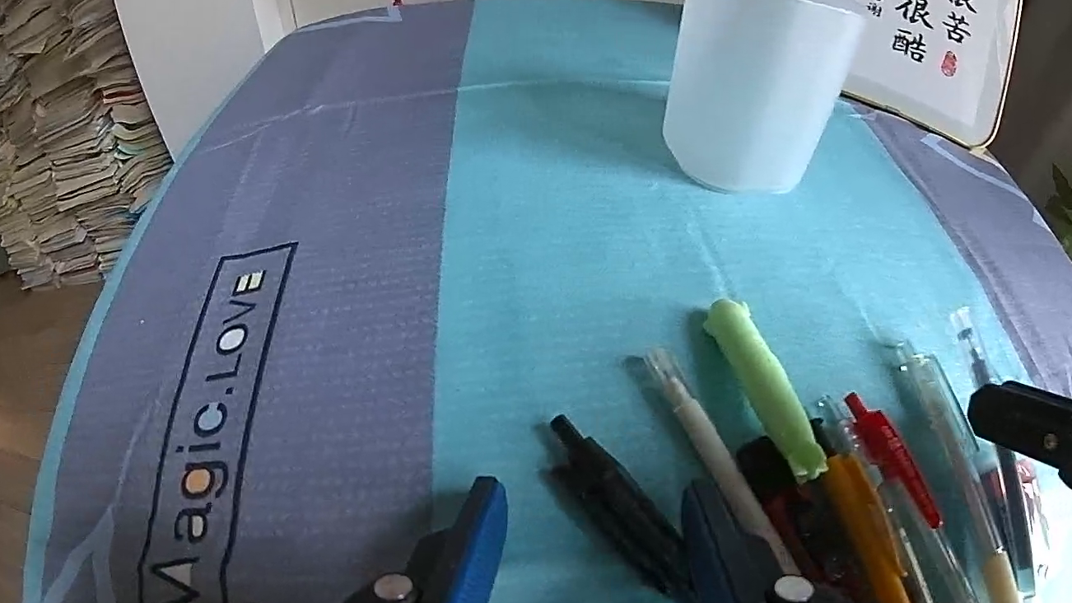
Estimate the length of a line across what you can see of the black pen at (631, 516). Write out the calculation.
Real size ≈ 1.5 cm
Opposite edges: (606, 537), (651, 500)
Size in the image = sqrt((651 - 606)^2 + (537 - 500)^2) = 58 px
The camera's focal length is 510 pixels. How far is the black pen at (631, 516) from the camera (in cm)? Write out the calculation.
Depth = focal length * real size / size in the image = 510 * 1.5 / 58 = 13.2 cm
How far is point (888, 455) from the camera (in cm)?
13.5
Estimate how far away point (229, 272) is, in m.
0.160
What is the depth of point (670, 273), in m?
0.178
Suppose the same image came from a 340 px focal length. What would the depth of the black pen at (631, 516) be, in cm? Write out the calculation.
Depth = focal length * real size / size in the image = 340 * 1.5 / 58 = 8.8 cm
